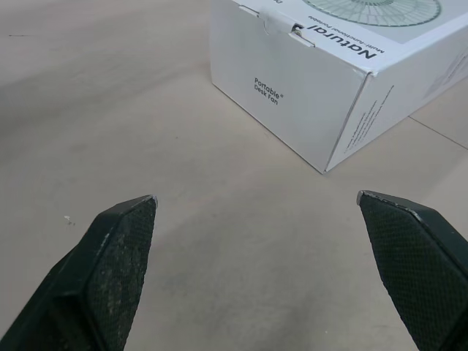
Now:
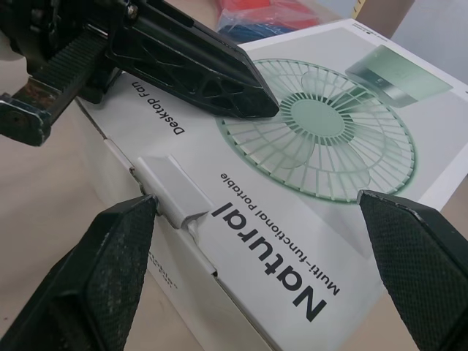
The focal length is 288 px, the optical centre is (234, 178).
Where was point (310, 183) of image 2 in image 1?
[363, 19]
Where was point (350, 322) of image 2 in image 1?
[391, 61]
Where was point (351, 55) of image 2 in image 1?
out of view
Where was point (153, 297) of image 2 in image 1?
[261, 128]
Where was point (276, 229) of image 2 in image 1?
[344, 34]
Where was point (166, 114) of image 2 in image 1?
out of view
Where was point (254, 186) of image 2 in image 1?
[328, 20]
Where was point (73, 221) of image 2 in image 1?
[203, 92]
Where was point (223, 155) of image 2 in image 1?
[308, 10]
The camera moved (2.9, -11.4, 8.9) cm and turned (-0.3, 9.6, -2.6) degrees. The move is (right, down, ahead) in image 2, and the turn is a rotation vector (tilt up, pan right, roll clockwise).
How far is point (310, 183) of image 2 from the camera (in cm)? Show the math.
In image 1: (363, 19)
Lens distortion: small
With the camera's turn undone = (363, 19) rotated by (0.3, -9.6, 2.6) degrees = (315, 31)
Parallax in y = 31 - 183 = -152 px
Pixels from centre = 31 - 178 = -147 px
Depth = (focal length × move down - pixels from centre × move ahead) / parallax = (288 × (-11.4) - (-147) × 8.9) / (-152) = (-3283.2 - (-1308.3)) / (-152) = -1974.9 / (-152) = 13.0 cm
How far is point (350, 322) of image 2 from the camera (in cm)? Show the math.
In image 1: (391, 61)
Lens distortion: small
With the camera's turn undone = (391, 61) rotated by (0.3, -9.6, 2.6) degrees = (338, 74)
Parallax in y = 74 - 322 = -248 px
Pixels from centre = 74 - 178 = -104 px
Depth = (focal length × move down - pixels from centre × move ahead) / parallax = (288 × (-11.4) - (-104) × 8.9) / (-248) = (-3283.2 - (-925.6)) / (-248) = -2357.6 / (-248) = 9.5 cm
